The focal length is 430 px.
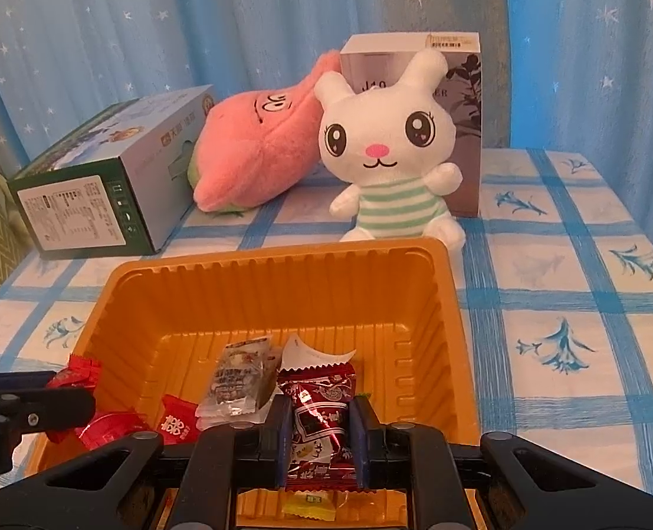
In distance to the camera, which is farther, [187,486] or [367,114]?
[367,114]

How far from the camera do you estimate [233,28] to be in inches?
26.13

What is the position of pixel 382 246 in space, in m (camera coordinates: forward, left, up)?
(0.317, -0.040, 0.013)

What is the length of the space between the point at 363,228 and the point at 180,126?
11.67 inches

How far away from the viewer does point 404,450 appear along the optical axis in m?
0.091

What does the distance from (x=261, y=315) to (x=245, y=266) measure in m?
0.045

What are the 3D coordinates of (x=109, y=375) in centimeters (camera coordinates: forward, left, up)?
(30.1, 16.6, -8.2)

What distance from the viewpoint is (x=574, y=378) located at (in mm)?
281

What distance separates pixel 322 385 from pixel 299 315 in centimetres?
20.4

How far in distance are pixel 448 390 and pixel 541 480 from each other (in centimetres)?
16.3

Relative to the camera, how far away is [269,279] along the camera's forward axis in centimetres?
33.4

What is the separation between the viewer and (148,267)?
0.342 metres

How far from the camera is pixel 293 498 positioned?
0.230 m

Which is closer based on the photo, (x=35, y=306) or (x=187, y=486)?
(x=187, y=486)

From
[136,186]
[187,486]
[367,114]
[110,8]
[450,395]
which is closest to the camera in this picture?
[187,486]

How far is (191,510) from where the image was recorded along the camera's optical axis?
0.192 ft

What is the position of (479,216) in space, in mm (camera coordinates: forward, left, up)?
(456, -164, 55)

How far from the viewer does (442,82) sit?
1.220 feet

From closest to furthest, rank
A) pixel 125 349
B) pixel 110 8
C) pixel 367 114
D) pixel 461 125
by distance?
pixel 125 349 < pixel 367 114 < pixel 461 125 < pixel 110 8

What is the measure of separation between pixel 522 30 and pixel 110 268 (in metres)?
0.625

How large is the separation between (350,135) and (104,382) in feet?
0.915

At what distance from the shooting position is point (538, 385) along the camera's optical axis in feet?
0.926

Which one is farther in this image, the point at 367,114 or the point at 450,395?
the point at 367,114
